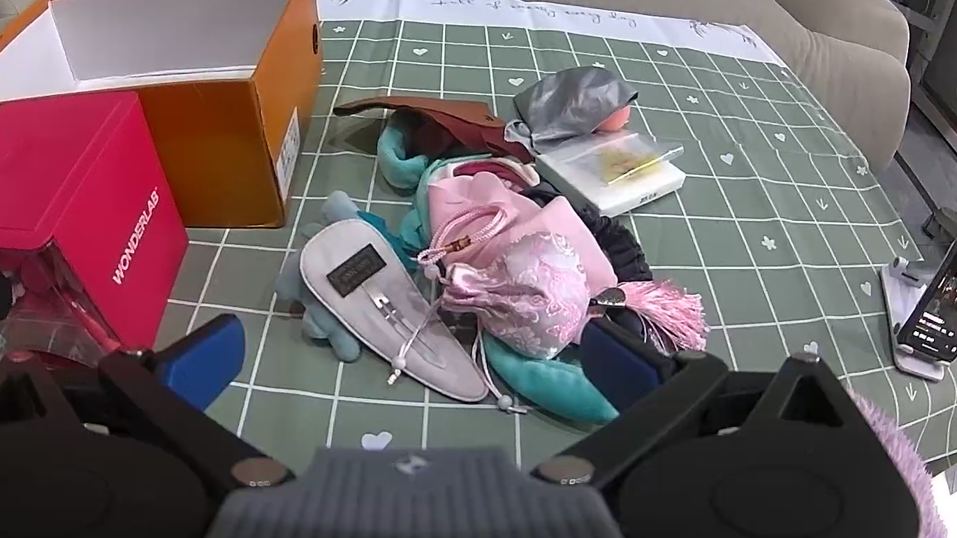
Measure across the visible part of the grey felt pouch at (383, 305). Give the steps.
Physical size: about 12.1 cm
Edges: (315, 235), (476, 402)
Size in the image = sqrt((476 - 315)^2 + (402 - 235)^2) = 232 px
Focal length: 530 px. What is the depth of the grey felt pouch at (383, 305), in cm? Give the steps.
Depth = focal length * physical size / size in the image = 530 * 12.1 / 232 = 27.6 cm
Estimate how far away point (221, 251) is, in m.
0.318
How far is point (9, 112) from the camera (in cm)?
24.1
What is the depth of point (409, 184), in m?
0.349
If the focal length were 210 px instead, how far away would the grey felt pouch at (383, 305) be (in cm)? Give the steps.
Depth = focal length * physical size / size in the image = 210 * 12.1 / 232 = 11.0 cm
